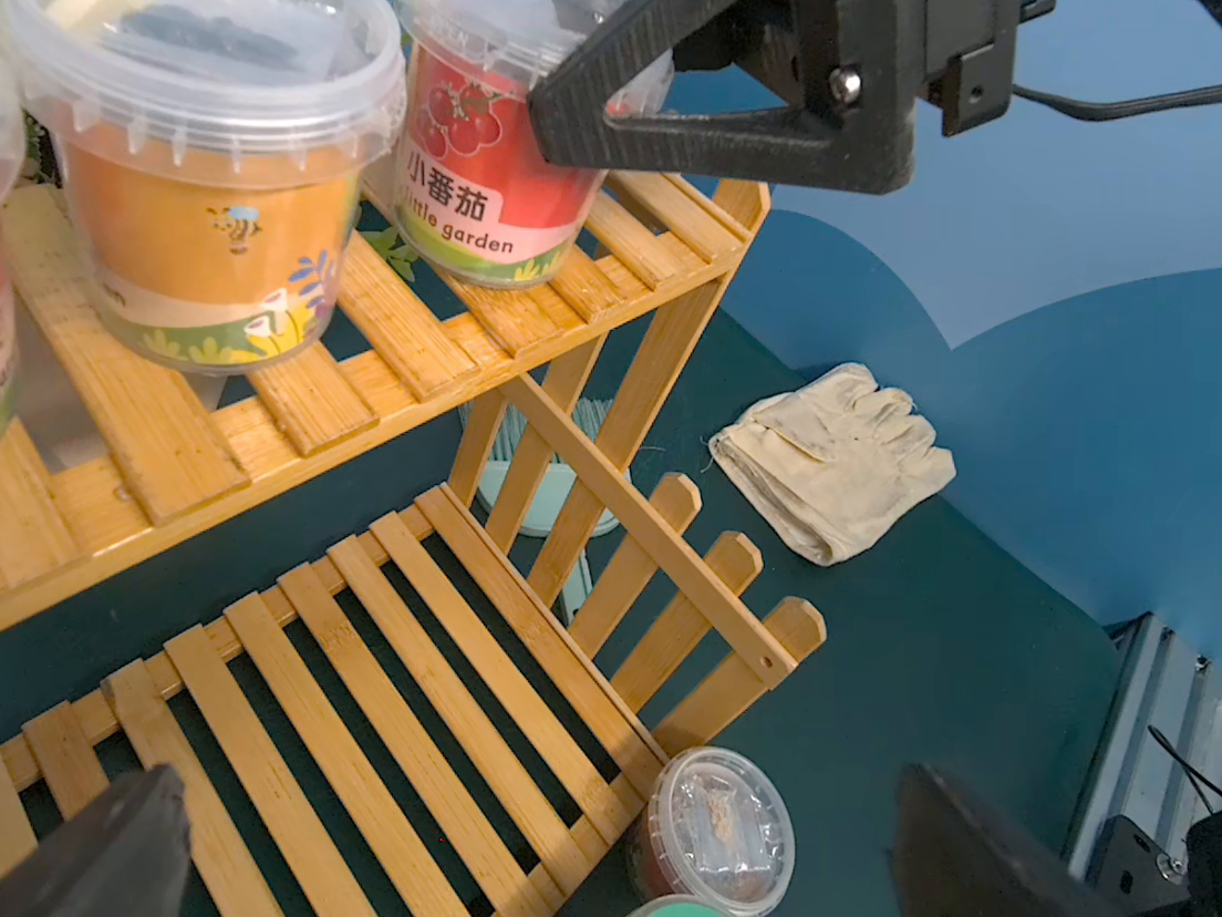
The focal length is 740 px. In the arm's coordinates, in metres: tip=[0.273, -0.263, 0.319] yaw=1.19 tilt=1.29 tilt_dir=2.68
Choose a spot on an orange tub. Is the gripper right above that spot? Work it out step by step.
Orange tub: pixel (206, 191)
Spot straight below the gripper: below the picture
Offset right in the picture ≈ -0.064 m
Offset up in the picture ≈ 0.077 m
Picture right, in the arm's axes = (cos(yaw), sin(yaw)) = (cos(1.19), sin(1.19)) = (0.372, 0.928)
Picture up, in the arm's axes = (-sin(yaw), cos(yaw)) = (-0.928, 0.372)
Move = offset right × picture right + offset up × picture up = -0.064 × (0.372, 0.928) + 0.077 × (-0.928, 0.372) = (-0.095, -0.031) m
Target = tip + move = (0.273, -0.263) + (-0.095, -0.031) = (0.178, -0.294) m
Distance to move = √((-0.095)² + (-0.031)²) = 0.100 m
Lined up (within 0.02 m)? 0.100 ≥ 0.02, so no
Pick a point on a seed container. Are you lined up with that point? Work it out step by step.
Seed container: pixel (478, 179)
Spot straight below the gripper: below the picture
Offset right in the picture ≈ -0.016 m
Offset up in the picture ≈ 0.122 m
Picture right, in the arm's axes = (cos(yaw), sin(yaw)) = (cos(1.19), sin(1.19)) = (0.372, 0.928)
Picture up, in the arm's axes = (-sin(yaw), cos(yaw)) = (-0.928, 0.372)
Move = offset right × picture right + offset up × picture up = -0.016 × (0.372, 0.928) + 0.122 × (-0.928, 0.372) = (-0.119, 0.031) m
Target = tip + move = (0.273, -0.263) + (-0.119, 0.031) = (0.154, -0.232) m
Distance to move = √((-0.119)² + 0.031²) = 0.123 m
Lined up (within 0.02 m)? 0.123 ≥ 0.02, so no
